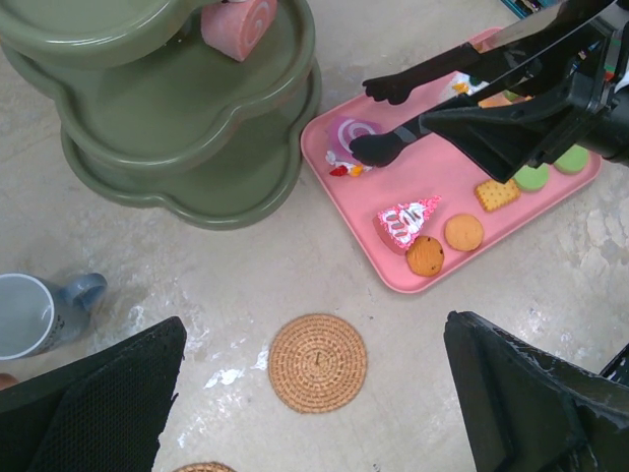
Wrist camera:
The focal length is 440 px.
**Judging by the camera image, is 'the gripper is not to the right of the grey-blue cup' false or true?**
False.

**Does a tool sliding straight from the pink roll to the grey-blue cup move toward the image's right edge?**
No.

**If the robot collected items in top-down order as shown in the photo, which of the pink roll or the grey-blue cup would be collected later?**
The grey-blue cup.

